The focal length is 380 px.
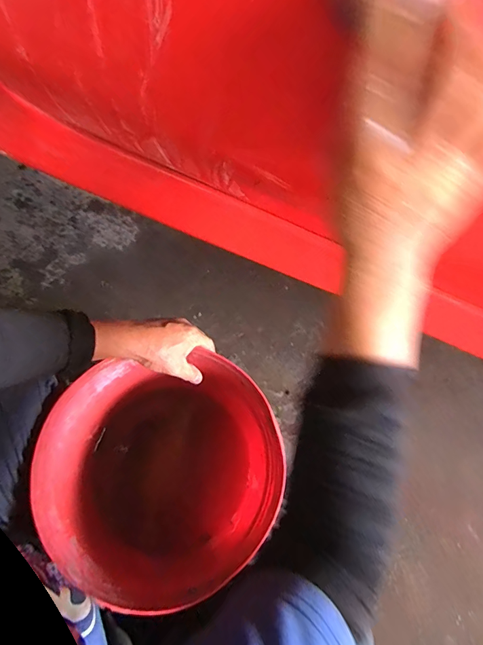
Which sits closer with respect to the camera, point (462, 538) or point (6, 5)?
point (6, 5)

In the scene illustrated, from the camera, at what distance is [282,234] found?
1.580 ft

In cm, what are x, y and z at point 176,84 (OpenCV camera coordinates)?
(-5.0, -18.4, 29.2)

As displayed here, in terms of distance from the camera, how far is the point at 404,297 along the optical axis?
0.256 meters

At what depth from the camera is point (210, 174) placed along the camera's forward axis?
1.244 feet

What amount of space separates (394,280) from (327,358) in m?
0.074

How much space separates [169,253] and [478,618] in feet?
3.402

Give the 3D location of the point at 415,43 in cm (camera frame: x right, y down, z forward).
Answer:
(8.0, -12.8, 17.4)

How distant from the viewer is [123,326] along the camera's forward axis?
461 mm

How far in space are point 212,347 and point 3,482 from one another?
295 millimetres

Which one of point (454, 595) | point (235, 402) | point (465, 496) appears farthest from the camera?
point (465, 496)

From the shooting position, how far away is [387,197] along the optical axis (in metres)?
0.213

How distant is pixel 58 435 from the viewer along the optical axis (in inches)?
19.27

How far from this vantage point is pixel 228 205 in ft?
1.542

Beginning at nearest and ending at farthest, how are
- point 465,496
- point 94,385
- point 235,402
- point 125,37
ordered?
point 125,37 → point 94,385 → point 235,402 → point 465,496

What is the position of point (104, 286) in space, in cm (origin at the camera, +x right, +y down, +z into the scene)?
(-33.2, -8.6, 91.8)

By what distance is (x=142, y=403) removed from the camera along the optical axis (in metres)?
0.725

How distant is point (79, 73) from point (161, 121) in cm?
8.2

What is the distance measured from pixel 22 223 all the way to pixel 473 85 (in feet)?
3.336

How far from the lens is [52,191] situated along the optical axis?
977 mm

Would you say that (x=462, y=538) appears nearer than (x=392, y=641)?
No

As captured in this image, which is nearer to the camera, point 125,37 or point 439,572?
point 125,37

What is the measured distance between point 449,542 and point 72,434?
796mm
